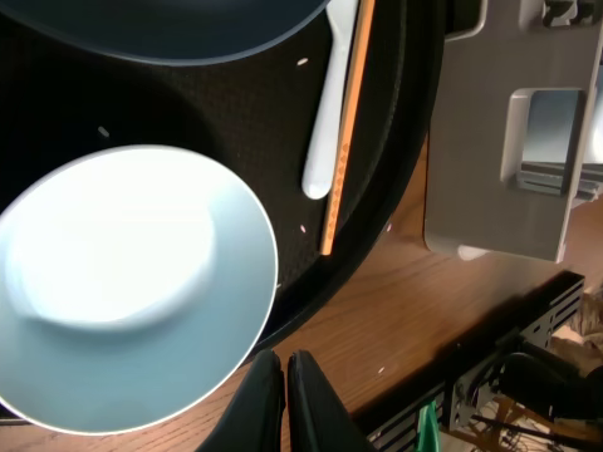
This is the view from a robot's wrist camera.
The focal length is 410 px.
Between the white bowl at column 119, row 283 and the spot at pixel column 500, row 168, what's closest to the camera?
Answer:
The white bowl at column 119, row 283
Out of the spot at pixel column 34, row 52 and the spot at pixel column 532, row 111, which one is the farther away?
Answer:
The spot at pixel column 532, row 111
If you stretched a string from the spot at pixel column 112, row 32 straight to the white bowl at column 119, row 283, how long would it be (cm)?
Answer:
11.3 cm
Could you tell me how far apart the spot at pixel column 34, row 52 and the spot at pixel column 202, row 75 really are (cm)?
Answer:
7.0 cm
